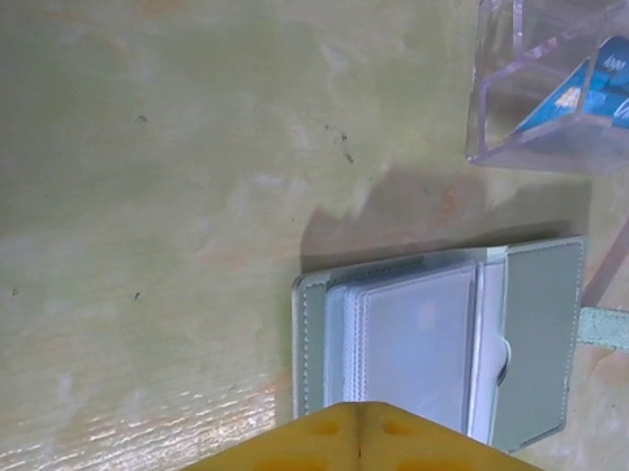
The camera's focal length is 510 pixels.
what depth is the spot at pixel (136, 37) at
In inches, please. No need to be exact.
Answer:
5 inches
What depth would a depth sensor at the camera report for the spot at pixel (294, 186) in inches? No need to be exact.
Answer:
6 inches
From this vantage point, how far off is the spot at pixel (620, 406) in inches? No need to be exact.
Answer:
12 inches
distance from camera to the spot at pixel (220, 141) in inches? No need to be exact.
Answer:
6 inches
Find the depth of the spot at pixel (517, 259). In inches, please. No need to be exact.
Answer:
8 inches
Determine whether the spot at pixel (521, 255) is positioned at a distance of less than 4 inches from the camera. Yes or no?
Answer:
no
What distance separates the spot at pixel (97, 59) from the camera in inches? No need to be exact.
Answer:
5 inches
